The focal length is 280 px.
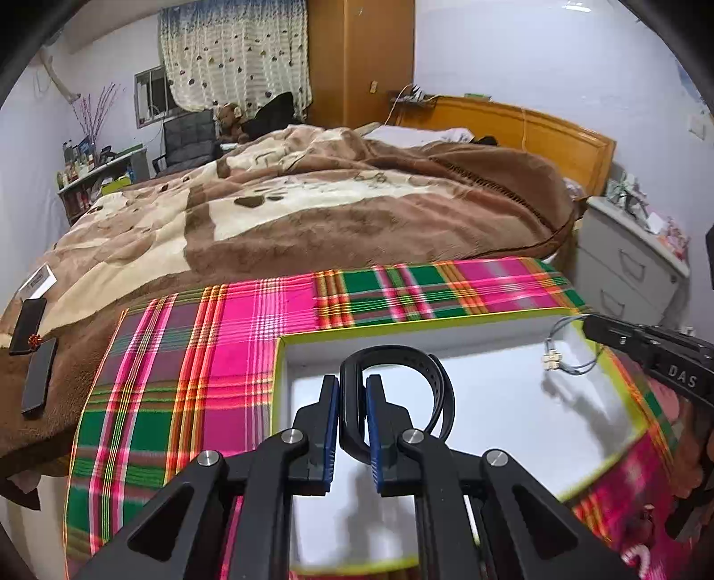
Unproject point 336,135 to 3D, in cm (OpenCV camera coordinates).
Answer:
(-7.9, -80.9, 107.2)

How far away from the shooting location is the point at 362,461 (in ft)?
0.317

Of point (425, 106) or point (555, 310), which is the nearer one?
point (555, 310)

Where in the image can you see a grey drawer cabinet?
(625, 263)

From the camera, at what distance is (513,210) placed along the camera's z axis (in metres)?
0.619

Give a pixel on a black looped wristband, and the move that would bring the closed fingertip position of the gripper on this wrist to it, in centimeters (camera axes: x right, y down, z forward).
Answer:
(440, 384), offset (4.3, 0.1, -0.2)

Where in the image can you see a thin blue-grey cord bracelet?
(560,353)

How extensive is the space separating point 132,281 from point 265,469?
0.515 m

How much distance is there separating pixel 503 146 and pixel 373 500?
151.0 cm

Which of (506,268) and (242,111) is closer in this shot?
(506,268)

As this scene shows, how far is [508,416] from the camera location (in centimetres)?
17.3

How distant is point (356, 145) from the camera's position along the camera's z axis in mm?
1054

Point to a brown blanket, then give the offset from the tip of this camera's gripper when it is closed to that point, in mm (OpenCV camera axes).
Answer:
[335, 210], offset (-40, -256, 439)

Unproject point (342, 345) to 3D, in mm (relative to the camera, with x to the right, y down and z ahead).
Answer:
(-9, 24, 199)

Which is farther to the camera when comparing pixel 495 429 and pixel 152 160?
pixel 152 160

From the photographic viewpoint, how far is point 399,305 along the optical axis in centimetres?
26.5

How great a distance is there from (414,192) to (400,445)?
2.445 feet

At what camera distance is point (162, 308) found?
25.7 centimetres

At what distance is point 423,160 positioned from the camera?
0.845 m

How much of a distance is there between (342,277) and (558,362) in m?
0.235

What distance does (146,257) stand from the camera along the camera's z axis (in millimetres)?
435
